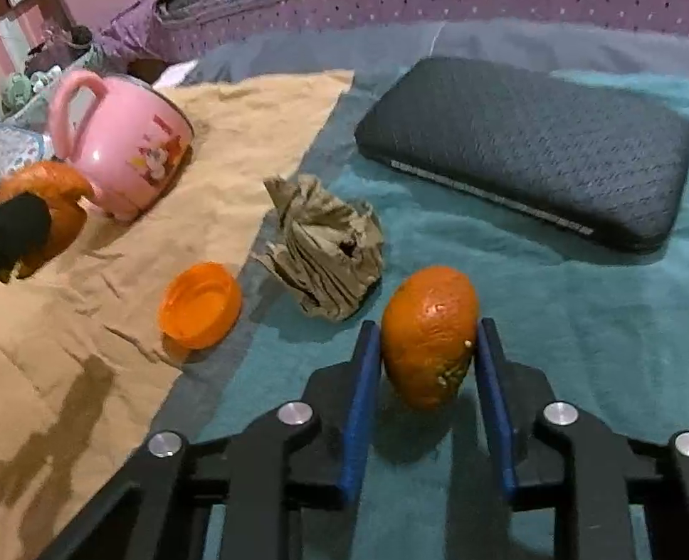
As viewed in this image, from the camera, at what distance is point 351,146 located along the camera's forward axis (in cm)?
21.9

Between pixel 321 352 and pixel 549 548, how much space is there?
0.10m

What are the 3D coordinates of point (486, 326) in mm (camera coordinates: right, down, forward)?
(37, 13, 112)

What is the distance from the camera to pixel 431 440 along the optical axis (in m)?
0.13

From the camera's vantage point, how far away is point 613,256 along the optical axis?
0.458 feet

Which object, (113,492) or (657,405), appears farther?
(657,405)

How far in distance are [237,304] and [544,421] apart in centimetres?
13.7

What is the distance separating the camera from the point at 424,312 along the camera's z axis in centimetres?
11.3

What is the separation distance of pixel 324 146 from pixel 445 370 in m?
0.15

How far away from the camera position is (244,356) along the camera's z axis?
0.555 ft

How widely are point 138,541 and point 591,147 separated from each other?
0.620 feet

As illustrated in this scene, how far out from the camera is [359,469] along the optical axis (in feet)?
0.26

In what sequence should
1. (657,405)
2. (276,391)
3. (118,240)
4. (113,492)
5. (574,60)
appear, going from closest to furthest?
(113,492)
(657,405)
(276,391)
(574,60)
(118,240)

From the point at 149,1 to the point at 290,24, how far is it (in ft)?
2.15

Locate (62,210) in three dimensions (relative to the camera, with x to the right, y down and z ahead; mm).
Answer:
(-99, -19, 128)

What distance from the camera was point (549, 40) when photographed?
0.709 ft

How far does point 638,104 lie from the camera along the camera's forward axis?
153 mm

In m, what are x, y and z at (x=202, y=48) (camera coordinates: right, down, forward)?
(-0.382, -0.559, 0.955)

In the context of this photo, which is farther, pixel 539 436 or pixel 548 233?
pixel 548 233

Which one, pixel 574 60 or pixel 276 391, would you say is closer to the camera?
pixel 276 391

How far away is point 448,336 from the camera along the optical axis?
109mm

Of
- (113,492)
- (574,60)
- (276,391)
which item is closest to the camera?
(113,492)

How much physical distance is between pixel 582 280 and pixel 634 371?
0.131 feet
